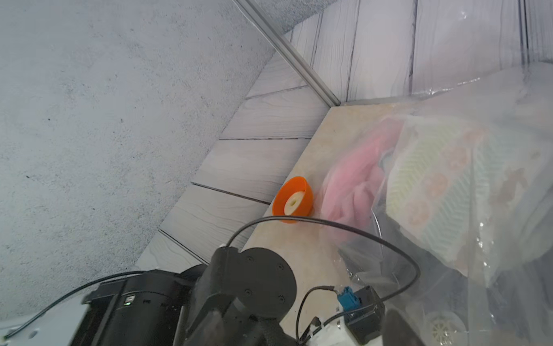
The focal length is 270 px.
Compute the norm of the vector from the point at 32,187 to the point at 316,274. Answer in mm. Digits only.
585
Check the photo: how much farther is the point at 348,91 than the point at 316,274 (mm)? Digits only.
201
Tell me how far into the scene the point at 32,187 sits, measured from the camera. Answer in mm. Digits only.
599
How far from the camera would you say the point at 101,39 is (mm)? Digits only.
593
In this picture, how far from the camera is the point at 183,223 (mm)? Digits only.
786
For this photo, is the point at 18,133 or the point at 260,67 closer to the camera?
point at 18,133
